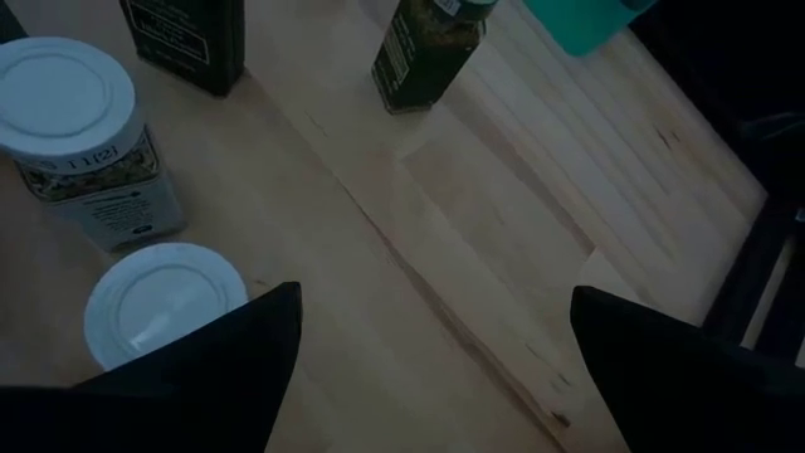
**Question:** If a rail moved the gripper sideways until it reached the lid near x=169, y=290, would it carry the gripper right or left in the camera image?
**Answer:** left

**Question:** Were the photo reflected across its horizontal midline, where would the lid end up, left or right?
**Answer:** left

